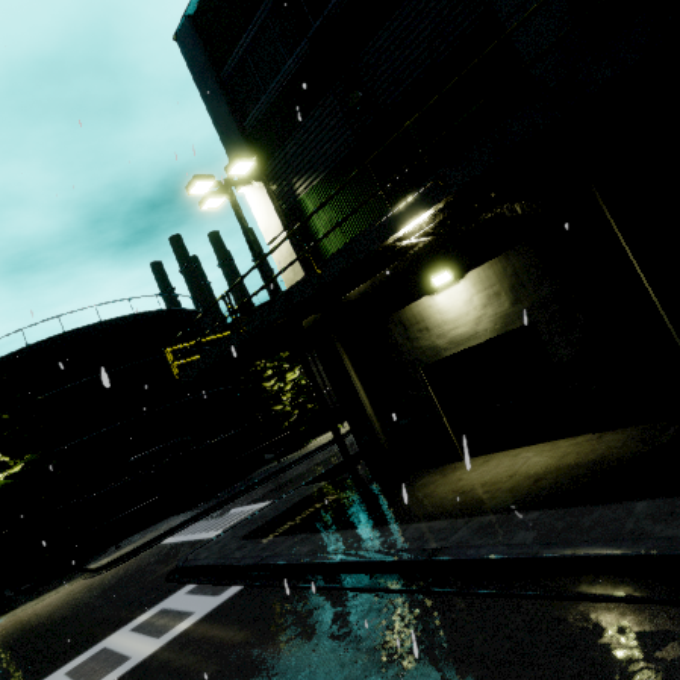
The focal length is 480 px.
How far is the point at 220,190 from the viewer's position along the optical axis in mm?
14547

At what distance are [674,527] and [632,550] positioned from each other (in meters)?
0.57

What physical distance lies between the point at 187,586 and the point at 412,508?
6.53 m

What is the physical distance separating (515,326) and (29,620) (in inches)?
742

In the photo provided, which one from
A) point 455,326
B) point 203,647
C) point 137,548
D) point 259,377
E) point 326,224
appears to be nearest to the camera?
point 203,647

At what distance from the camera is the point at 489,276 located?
10255 millimetres

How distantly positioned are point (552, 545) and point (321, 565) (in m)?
4.39

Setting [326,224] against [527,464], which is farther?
[326,224]

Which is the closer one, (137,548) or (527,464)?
(527,464)

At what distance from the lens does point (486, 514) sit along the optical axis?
798cm

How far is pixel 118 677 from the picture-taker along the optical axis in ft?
27.4

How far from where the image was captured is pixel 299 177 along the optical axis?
42.9 feet

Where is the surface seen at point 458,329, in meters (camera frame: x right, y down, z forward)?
(2.59, -0.26, 11.04)

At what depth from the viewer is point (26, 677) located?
1046cm

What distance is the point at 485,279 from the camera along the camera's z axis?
10.3 m

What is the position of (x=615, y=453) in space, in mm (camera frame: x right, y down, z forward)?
(4422, 1816, 8243)

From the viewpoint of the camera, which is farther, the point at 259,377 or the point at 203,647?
the point at 259,377

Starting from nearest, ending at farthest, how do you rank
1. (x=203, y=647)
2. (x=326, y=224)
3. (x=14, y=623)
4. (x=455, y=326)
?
(x=203, y=647), (x=455, y=326), (x=326, y=224), (x=14, y=623)

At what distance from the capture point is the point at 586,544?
5.81 meters

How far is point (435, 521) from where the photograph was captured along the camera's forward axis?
8602mm

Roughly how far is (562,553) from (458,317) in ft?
19.5

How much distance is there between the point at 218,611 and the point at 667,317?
9668 mm

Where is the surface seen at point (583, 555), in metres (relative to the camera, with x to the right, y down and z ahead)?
(2.67, 2.37, 5.64)
